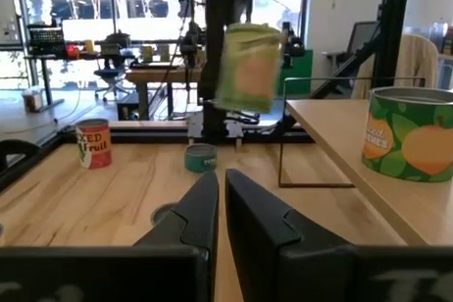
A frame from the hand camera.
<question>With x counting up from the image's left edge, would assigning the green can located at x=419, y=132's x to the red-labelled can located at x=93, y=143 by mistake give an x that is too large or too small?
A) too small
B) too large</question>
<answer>B</answer>
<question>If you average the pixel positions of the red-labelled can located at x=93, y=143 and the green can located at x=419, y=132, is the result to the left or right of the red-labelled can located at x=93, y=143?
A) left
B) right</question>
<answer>B</answer>
